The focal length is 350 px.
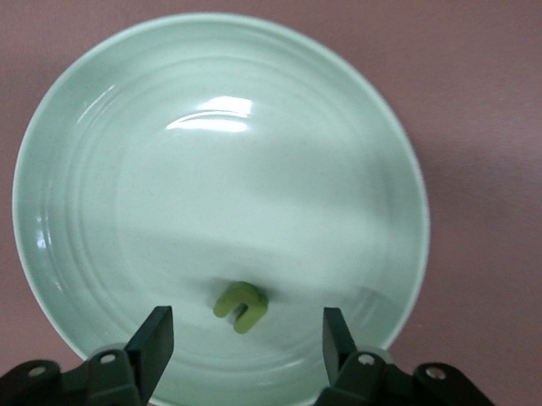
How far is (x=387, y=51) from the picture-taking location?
167 millimetres

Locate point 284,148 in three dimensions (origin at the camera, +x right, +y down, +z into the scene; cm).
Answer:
(0.7, -2.7, 17.7)

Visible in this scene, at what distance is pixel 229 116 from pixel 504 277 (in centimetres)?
16.8

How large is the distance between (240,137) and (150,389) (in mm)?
116

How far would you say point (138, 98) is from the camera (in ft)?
0.572

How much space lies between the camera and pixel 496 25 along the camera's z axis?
161 millimetres

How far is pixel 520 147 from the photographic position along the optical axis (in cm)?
17.2

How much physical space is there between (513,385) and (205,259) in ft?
0.621

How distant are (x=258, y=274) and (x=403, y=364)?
3.96 inches

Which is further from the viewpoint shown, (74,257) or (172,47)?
(74,257)

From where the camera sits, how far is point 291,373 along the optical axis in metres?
0.192

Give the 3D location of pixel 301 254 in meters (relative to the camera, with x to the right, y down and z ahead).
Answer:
(0.016, 0.027, 0.188)

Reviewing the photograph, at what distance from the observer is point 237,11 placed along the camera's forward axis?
16.9cm

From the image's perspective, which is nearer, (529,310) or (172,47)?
(172,47)

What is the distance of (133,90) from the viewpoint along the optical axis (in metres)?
0.172

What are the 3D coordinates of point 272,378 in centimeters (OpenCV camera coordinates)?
(0.1, 9.7, 19.4)

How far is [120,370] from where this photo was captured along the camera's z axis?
10.5cm

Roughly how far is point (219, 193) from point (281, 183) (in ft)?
0.109

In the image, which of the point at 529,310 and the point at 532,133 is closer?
the point at 532,133

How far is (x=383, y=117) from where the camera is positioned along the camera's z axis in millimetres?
147

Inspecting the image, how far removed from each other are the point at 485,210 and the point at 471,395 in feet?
0.372
